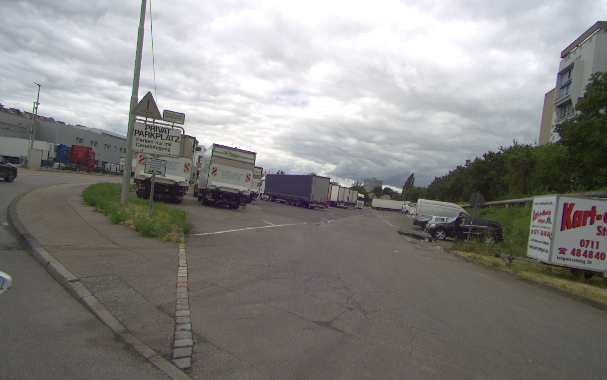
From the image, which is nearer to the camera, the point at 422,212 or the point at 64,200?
the point at 64,200

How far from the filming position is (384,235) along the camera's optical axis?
18.0 meters

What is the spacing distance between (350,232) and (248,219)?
532 cm

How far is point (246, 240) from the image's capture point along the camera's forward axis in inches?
336

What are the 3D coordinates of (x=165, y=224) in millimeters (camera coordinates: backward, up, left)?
(-7761, -634, 3476)

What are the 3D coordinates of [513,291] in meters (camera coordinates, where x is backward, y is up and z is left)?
(-7.08, -2.02, -4.73)

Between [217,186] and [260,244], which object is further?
[217,186]

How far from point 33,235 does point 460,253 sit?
12979 millimetres

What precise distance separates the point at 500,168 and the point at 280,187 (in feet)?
112

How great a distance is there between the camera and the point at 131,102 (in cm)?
1086

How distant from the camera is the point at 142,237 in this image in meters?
7.13

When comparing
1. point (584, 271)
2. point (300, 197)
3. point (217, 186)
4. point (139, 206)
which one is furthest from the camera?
point (300, 197)

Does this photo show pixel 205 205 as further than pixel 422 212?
No

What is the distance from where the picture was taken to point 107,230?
7.43 m

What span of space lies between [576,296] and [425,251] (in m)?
5.26

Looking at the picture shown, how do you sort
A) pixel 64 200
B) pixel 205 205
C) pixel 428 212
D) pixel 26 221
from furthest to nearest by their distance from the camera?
pixel 428 212 → pixel 205 205 → pixel 64 200 → pixel 26 221

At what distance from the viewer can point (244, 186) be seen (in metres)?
18.7

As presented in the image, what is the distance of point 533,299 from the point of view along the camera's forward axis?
6.55m

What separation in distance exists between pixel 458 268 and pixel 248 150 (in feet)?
43.7

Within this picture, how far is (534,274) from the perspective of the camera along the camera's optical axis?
9.11 meters

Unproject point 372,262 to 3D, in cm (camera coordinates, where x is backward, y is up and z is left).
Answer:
(-807, -159, -174)

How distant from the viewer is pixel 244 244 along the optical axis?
26.3 feet

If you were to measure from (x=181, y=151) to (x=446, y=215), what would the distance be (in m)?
24.3
